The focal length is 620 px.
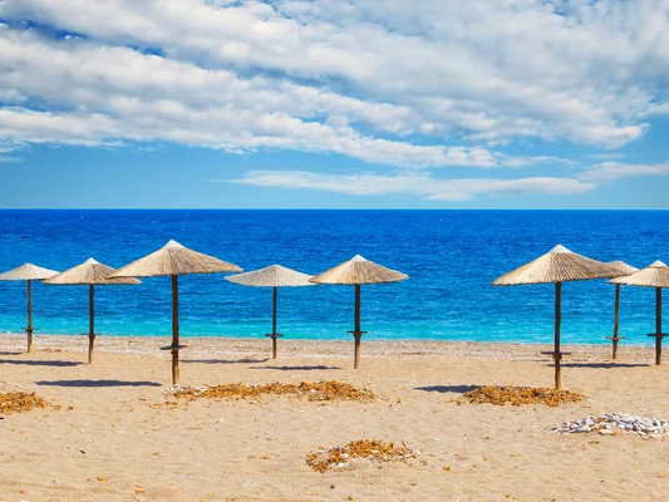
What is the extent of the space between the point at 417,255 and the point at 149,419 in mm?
58383

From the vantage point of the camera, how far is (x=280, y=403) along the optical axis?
12.1 meters

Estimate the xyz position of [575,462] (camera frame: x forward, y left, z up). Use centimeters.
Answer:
(824, -322, -283)

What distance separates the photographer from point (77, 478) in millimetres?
7295

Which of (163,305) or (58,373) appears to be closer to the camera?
(58,373)

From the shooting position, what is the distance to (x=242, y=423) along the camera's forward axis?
34.5 ft

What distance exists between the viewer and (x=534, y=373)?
53.9ft

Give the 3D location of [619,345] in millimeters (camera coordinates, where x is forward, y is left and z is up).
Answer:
(22835, -10566, -3517)

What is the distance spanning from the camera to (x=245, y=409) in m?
11.5

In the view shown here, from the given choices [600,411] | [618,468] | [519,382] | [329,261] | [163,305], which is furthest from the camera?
[329,261]

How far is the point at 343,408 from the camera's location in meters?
11.7

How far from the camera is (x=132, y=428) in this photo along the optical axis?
10.2 m

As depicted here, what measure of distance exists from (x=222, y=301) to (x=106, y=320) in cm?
701

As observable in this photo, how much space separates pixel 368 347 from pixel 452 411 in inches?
433

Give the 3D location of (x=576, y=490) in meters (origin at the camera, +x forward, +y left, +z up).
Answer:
(7.17, -2.82, -2.78)

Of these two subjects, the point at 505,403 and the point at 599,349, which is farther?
the point at 599,349

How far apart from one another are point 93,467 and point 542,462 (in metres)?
5.84

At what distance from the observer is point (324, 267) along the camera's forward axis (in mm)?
57900

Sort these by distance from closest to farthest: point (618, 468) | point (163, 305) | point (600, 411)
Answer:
point (618, 468) → point (600, 411) → point (163, 305)

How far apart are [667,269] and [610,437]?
950 centimetres

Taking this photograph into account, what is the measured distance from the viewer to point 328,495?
22.8 ft

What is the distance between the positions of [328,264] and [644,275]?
45.4 meters
